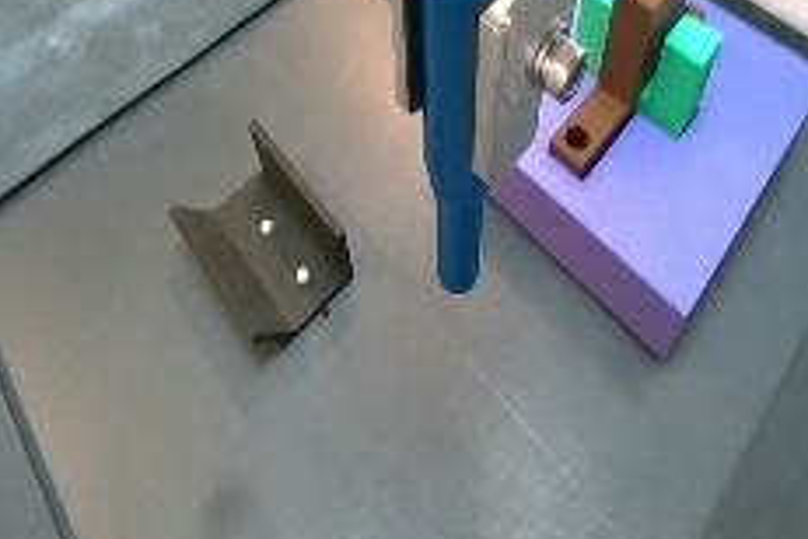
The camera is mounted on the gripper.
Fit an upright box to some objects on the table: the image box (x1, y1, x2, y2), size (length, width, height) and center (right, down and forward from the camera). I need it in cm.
- black angled bracket: [171, 122, 353, 343], [12.0, 8.5, 4.5], [-11.1, -2.5, 43.5] cm

